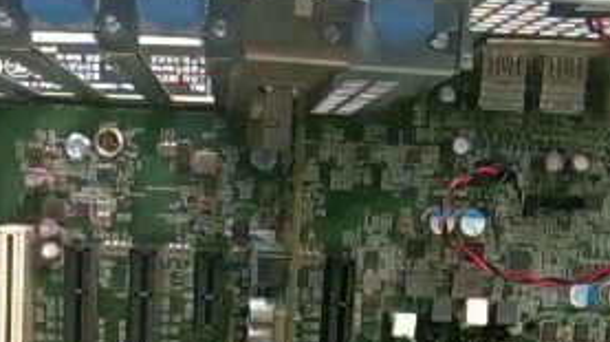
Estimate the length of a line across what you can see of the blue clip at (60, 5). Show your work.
Actual size ≈ 1.3 cm
Opposite edges: (23, 5), (95, 5)
Size in pixels = 95 - 23 = 72 px
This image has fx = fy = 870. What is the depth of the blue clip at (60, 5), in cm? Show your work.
Depth = focal length · actual size / size in pixels = 870 · 1.3 / 72 = 15.7 cm
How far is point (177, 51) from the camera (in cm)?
16.9
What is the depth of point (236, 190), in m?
0.28
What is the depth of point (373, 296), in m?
0.28
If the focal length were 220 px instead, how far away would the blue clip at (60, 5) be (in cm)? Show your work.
Depth = focal length · actual size / size in pixels = 220 · 1.3 / 72 = 4.0 cm
